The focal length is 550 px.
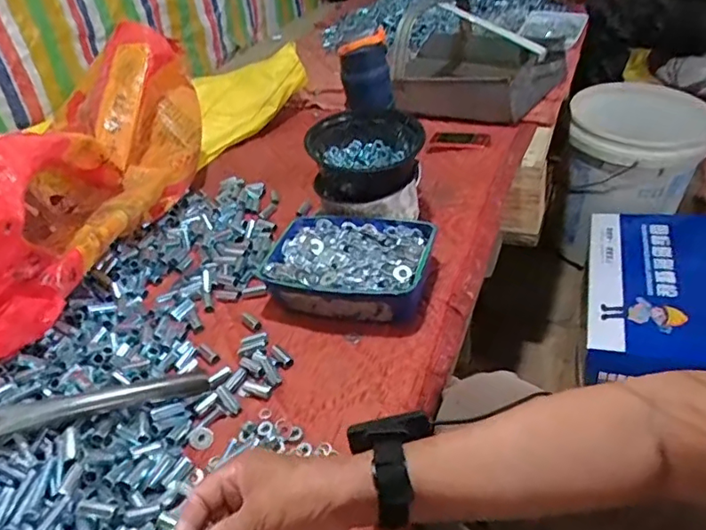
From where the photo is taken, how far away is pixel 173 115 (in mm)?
927

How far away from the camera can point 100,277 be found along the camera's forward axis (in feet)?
2.495

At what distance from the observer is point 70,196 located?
2.643 feet

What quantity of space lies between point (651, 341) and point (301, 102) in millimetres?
857

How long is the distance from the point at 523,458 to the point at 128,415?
0.415m

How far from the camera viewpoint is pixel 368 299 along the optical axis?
2.062ft

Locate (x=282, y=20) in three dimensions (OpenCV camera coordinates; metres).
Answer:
(-0.234, -0.810, 1.810)

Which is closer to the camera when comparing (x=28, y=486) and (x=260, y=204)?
(x=28, y=486)

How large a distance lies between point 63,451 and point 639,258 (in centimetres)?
98.8

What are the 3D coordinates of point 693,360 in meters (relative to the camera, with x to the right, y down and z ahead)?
(0.539, 0.151, 0.866)

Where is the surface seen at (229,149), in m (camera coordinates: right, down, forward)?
(-0.257, -0.240, 1.142)

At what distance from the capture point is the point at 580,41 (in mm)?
1289

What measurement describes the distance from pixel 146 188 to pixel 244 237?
0.521 feet

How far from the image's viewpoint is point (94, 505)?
493mm

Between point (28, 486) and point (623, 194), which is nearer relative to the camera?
point (28, 486)

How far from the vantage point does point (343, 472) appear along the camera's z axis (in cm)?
40.8

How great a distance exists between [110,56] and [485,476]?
852mm

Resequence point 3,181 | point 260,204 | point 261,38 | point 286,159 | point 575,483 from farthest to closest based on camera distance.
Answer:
point 261,38 > point 286,159 > point 260,204 > point 3,181 > point 575,483

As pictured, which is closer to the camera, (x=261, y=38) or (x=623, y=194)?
(x=623, y=194)

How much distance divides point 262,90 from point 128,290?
0.550 meters

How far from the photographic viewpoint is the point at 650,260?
3.349ft

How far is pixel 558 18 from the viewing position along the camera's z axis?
1.456m

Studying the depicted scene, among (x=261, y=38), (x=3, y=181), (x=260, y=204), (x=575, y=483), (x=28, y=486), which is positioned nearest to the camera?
(x=575, y=483)
